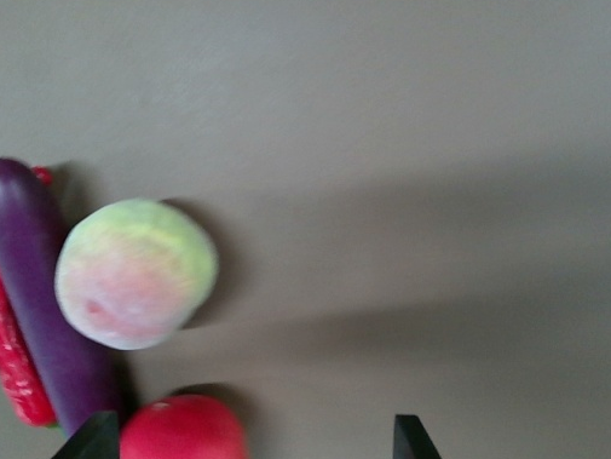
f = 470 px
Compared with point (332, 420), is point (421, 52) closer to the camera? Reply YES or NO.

YES

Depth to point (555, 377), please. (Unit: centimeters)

26.7 centimetres

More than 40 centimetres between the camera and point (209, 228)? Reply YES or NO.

NO

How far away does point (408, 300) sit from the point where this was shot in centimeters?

26.7 centimetres

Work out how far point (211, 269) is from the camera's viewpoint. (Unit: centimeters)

24.2 centimetres

